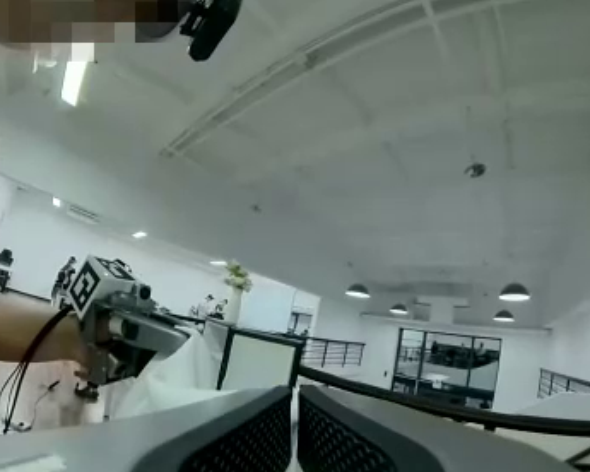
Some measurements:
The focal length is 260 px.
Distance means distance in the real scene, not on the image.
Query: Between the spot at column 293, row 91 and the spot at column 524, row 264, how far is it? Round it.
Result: ~5.9 m.
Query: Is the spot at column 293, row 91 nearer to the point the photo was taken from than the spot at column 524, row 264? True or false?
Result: True.
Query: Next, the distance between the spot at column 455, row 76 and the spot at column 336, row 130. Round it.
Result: ~1.5 m.
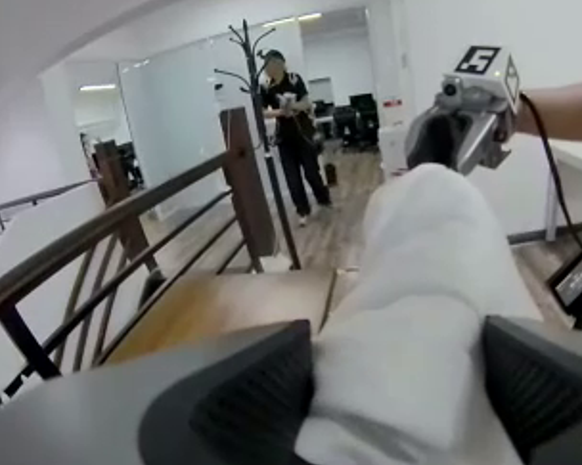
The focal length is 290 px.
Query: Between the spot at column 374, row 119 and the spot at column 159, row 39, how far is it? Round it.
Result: ~4.2 m.
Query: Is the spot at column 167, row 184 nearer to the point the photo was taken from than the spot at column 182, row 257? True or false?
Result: True.
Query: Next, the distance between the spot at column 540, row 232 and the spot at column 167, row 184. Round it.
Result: ~2.5 m.
